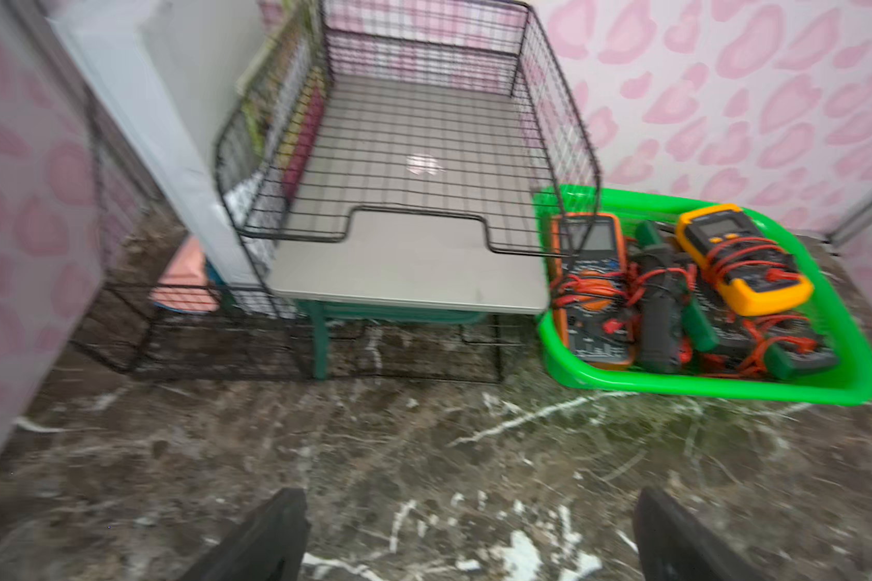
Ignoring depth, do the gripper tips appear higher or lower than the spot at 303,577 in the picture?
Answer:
In the picture, the gripper tips appear higher than the spot at 303,577.
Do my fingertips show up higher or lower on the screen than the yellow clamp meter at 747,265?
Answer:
In the photo, the fingertips appear lower than the yellow clamp meter at 747,265.
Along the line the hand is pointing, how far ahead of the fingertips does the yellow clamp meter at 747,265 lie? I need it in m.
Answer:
Approx. 0.280 m.
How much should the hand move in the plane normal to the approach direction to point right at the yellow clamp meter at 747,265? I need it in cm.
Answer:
Move the gripper 29.1 cm to the right and 3.7 cm down.
